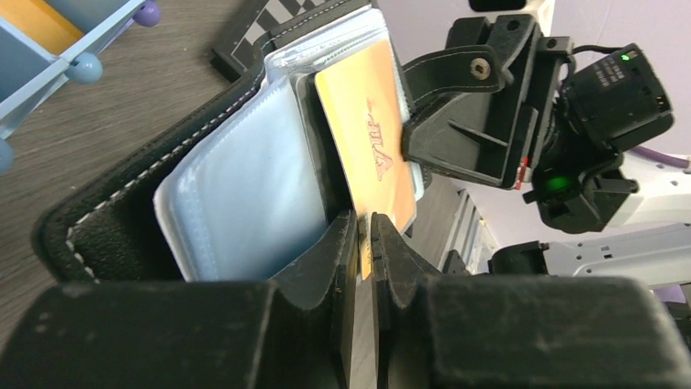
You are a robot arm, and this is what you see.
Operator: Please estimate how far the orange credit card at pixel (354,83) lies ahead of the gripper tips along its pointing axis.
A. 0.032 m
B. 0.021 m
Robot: A.
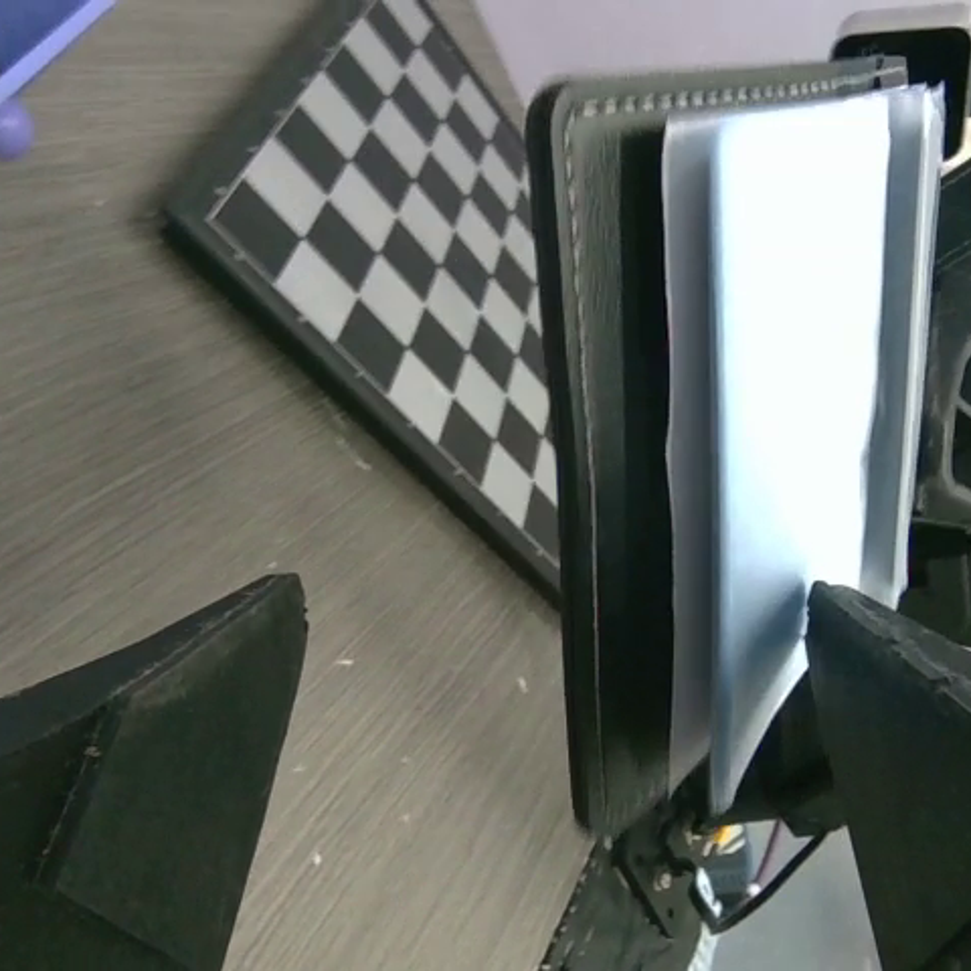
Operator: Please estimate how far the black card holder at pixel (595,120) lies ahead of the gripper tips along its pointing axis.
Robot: 0.006 m
